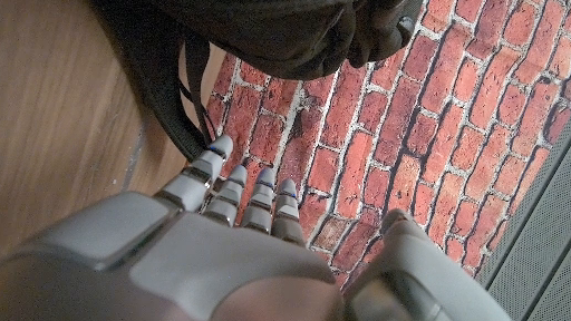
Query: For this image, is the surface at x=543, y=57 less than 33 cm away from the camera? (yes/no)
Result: No
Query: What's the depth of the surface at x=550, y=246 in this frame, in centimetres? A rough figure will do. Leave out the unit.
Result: 113
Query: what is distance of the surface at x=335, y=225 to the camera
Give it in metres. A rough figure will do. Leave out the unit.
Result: 0.57
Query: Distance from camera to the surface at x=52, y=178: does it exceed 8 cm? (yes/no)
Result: Yes
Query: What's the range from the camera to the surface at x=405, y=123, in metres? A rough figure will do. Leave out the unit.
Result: 0.58
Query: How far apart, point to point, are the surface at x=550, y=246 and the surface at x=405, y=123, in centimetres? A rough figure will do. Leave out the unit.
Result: 120
